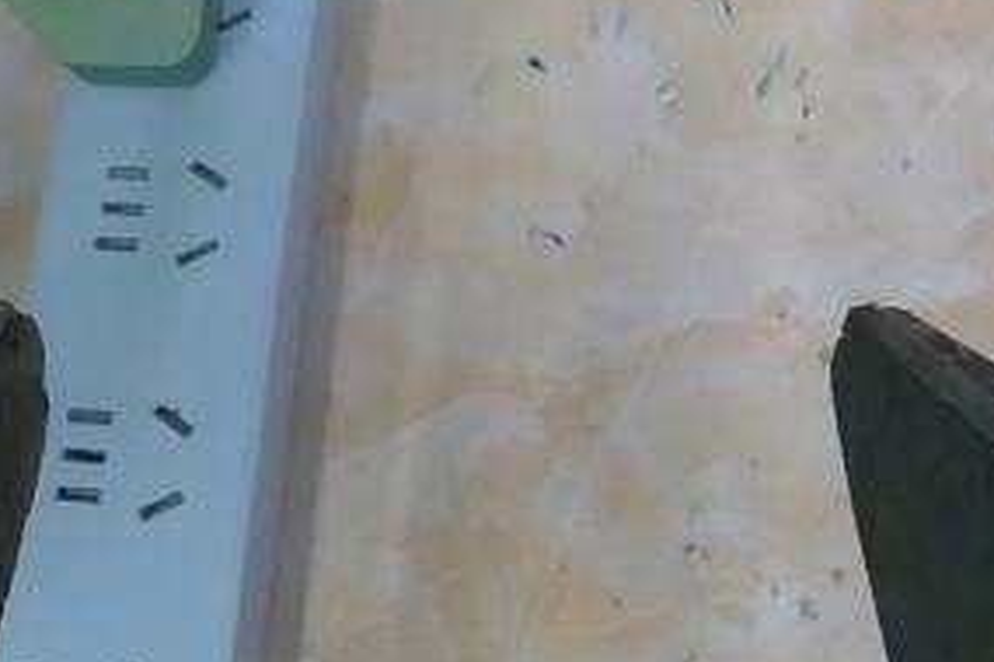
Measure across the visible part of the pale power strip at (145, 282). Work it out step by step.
True size: about 4.6 cm
Endpoints: (36, 266), (301, 307)
Size in the image = sqrt((301 - 36)^2 + (307 - 266)^2) = 268 px
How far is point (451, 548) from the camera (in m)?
0.264
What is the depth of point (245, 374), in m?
0.249
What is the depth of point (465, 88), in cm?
29.0
